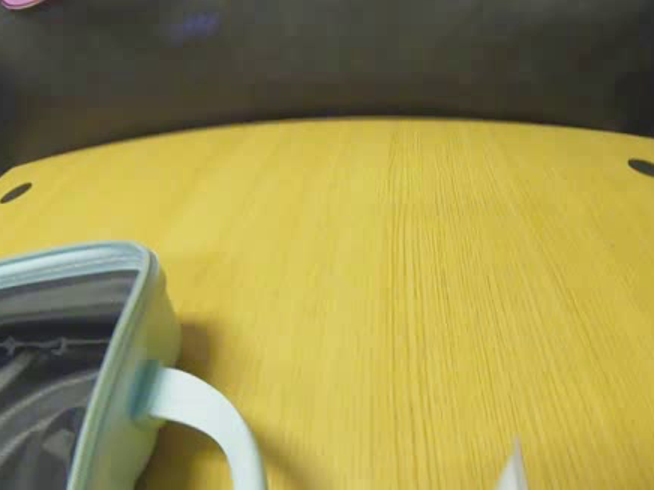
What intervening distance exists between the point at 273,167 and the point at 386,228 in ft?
0.611

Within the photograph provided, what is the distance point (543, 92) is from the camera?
56.3cm

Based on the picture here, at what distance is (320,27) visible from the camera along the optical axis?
0.547 m

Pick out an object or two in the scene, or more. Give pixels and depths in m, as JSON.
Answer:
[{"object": "wooden table", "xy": [465, 258], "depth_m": 0.334}, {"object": "pale blue suitcase", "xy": [105, 408], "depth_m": 0.161}]

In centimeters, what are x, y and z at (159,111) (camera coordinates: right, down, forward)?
(-25.0, -22.2, 63.7)

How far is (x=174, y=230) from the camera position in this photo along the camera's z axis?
41.8 centimetres

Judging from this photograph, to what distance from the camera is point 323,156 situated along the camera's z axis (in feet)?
1.704

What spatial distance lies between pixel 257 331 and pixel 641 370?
0.233m

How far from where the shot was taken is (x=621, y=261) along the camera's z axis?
1.039 feet

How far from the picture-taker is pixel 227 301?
319 mm

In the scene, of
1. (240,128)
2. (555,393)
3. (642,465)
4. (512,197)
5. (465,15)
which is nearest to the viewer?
(642,465)

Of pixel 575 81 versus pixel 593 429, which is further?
pixel 575 81

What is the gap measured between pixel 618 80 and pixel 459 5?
23.8 cm

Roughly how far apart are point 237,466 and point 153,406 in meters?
0.056

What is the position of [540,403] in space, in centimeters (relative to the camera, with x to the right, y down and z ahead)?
(10.8, 9.2, 21.5)

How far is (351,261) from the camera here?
1.127 ft

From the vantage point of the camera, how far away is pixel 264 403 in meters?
0.239

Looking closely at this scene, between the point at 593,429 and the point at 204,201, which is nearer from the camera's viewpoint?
the point at 593,429
